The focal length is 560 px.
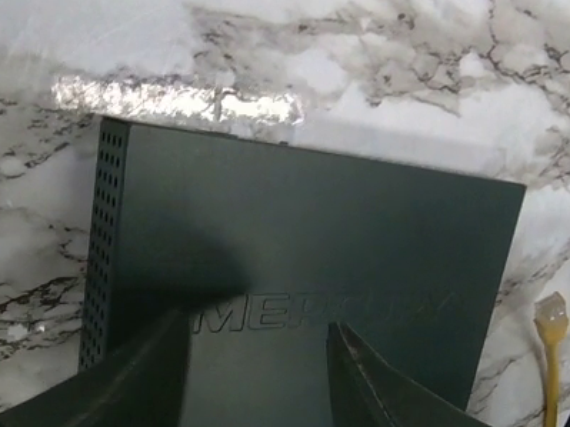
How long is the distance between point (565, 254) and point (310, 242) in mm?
187

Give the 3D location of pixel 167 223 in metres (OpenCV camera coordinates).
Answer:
(-0.030, 0.003, 0.143)

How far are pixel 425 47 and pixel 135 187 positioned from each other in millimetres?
127

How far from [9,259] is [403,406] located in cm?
11.4

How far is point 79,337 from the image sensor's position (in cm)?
16.2

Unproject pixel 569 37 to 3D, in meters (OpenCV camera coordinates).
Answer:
(0.125, -0.077, 0.254)

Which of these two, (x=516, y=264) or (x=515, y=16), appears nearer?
(x=515, y=16)

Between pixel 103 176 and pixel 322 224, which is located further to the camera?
pixel 322 224

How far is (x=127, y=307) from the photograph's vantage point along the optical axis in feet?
0.46

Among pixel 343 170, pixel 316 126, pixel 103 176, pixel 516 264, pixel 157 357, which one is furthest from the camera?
pixel 516 264

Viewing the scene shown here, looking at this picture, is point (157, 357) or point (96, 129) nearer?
point (157, 357)

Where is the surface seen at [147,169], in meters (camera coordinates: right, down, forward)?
(-0.034, -0.011, 0.138)

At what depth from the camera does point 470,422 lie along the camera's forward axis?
0.08 meters

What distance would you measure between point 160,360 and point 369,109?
0.13 m

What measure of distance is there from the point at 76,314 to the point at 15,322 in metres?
0.02

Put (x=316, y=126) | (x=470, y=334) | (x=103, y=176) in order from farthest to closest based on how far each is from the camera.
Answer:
(x=470, y=334)
(x=316, y=126)
(x=103, y=176)

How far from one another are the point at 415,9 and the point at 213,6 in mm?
78

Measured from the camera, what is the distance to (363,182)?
0.17m

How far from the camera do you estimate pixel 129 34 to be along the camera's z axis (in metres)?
0.15

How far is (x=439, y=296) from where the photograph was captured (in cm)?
20.6

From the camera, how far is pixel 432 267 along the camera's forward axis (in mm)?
201

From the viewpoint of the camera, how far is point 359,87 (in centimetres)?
19.8

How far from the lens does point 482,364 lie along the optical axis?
0.902ft
